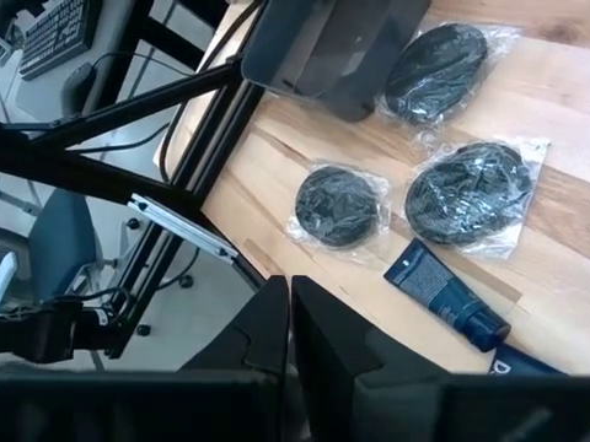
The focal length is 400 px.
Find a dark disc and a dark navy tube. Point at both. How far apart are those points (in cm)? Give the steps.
Dark disc: pixel (337, 213), depth ≈ 41.2 cm
Dark navy tube: pixel (418, 274), depth ≈ 33.8 cm
Gap across the image ≈ 7.6 cm
Depth gap = 41.2 - 33.8 = 7.4 cm
Distance = sqrt(gap across the image^2 + depth gap^2) = sqrt(7.6^2 + 7.4^2) = 10.6 cm
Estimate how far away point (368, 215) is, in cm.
38.9
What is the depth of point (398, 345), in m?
0.068
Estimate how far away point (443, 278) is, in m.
0.318
